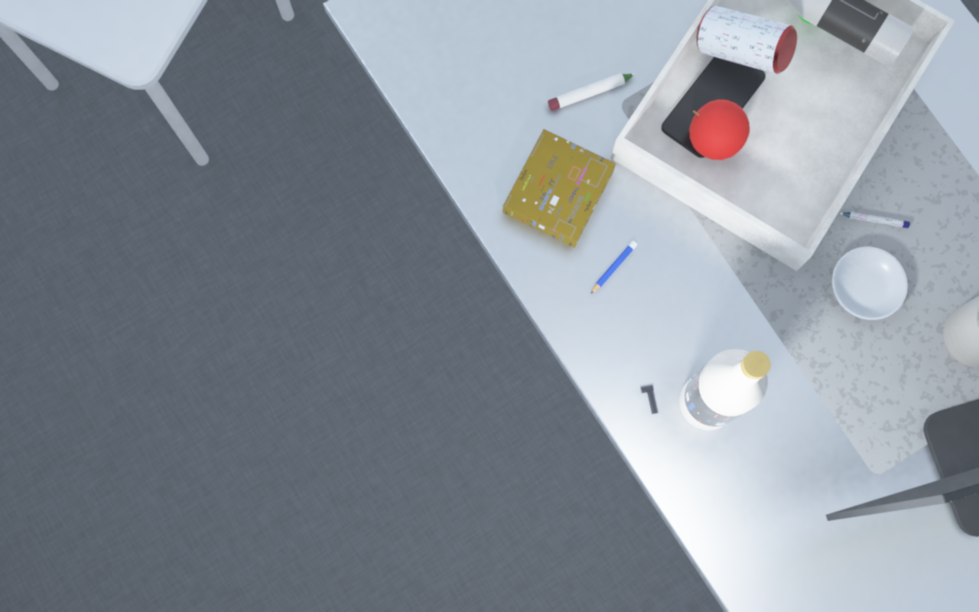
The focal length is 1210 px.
The range from the camera to the bowl at [870, 283] is 1.65 meters.
The distance between the lens and the bottle at [725, 388] is 1.40 meters.
Measured from the camera, the pen at [876, 219] is 1.66 meters away.
From the viewpoint of this photo, point [746, 121] is 1.62 meters away.
The depth of point [866, 133] is 1.70 meters.
